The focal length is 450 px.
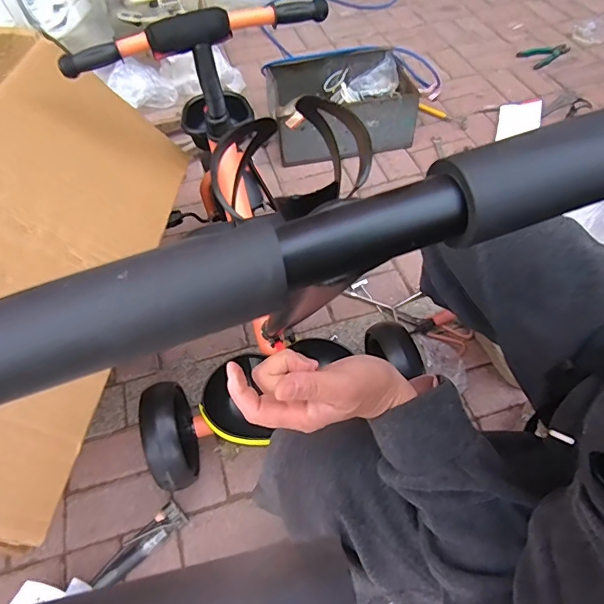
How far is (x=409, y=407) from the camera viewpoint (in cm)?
35.6

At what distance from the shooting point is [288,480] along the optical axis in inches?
16.47

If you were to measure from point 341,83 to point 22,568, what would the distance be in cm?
132.0

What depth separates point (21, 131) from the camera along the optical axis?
0.61 m

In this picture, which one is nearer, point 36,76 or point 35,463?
point 35,463

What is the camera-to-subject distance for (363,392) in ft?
1.08

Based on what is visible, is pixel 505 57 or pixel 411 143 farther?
pixel 505 57

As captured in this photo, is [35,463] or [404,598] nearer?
[404,598]

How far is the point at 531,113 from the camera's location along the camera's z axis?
1.33 meters

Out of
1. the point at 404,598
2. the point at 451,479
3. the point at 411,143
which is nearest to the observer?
the point at 451,479

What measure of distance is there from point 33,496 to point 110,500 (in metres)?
0.39

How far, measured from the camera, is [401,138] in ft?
4.24

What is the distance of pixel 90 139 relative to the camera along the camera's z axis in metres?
0.68

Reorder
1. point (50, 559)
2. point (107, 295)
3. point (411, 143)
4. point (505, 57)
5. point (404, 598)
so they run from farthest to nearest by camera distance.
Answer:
point (505, 57)
point (411, 143)
point (50, 559)
point (404, 598)
point (107, 295)

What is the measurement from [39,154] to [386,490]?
2.024 ft

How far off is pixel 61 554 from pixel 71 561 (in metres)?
0.02

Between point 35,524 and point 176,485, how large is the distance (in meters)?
0.28

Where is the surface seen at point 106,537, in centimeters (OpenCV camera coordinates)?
(-35.0, 42.2, 80.9)

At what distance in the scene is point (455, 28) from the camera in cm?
165.4

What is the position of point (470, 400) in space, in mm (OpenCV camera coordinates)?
(336, 196, 910)

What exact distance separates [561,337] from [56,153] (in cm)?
71.0

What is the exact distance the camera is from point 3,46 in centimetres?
75.3

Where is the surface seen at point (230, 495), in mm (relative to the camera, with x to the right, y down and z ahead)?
(-133, 360, 842)
